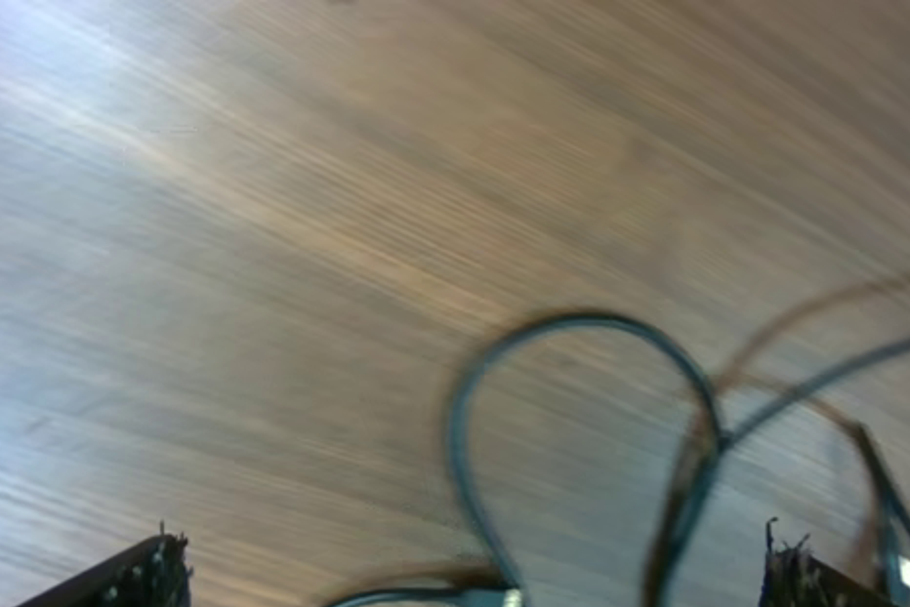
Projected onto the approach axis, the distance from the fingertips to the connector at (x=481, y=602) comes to 14cm.
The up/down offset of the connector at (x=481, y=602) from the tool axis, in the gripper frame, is 15cm down.
